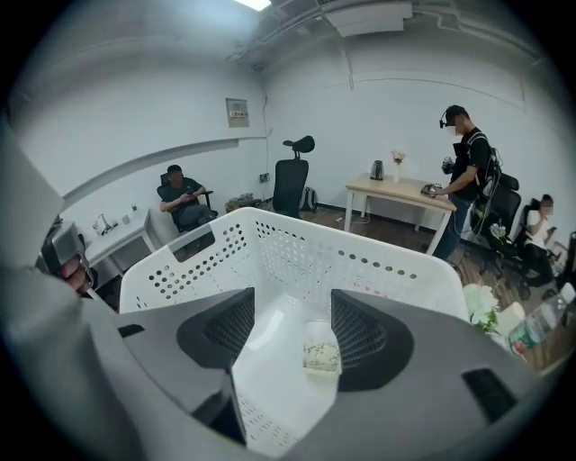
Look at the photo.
1. Tell me how far it is between the spot at pixel (388, 166) and the spot at pixel (312, 158). Measure in feet.
Around 4.3 feet.
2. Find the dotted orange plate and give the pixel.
No dotted orange plate in view.
3. What's the depth to the white perforated basket at (271, 242)? Measure in feet.
Around 0.9 feet.
